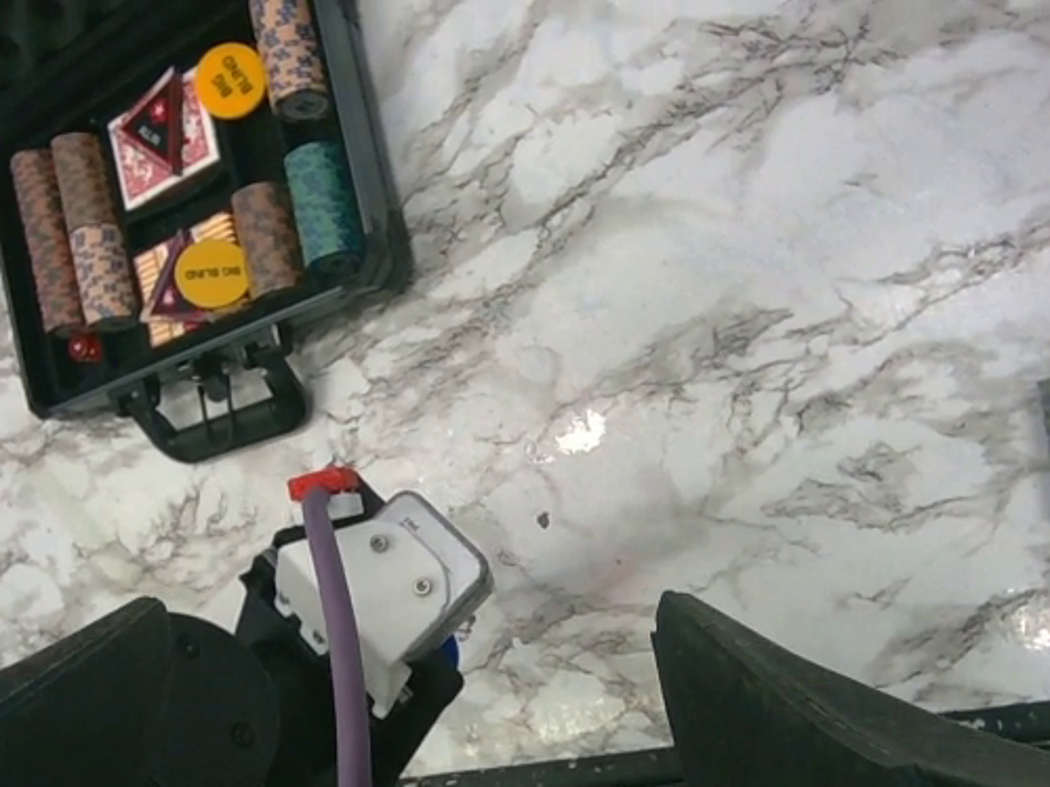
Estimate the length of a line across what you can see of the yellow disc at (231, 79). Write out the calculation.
Physical span ≈ 4.9 cm
Opposite edges: (231, 43), (231, 118)
Span in the image = 118 - 43 = 75 px
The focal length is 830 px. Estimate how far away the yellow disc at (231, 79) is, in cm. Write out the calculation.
Distance from the camera = focal length × physical span / span in the image = 830 × 4.9 / 75 = 54.2 cm
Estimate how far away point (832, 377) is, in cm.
40.4
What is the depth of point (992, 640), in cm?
38.1
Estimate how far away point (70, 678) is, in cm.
10.8
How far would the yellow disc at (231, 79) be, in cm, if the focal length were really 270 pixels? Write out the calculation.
Distance from the camera = focal length × physical span / span in the image = 270 × 4.9 / 75 = 17.6 cm
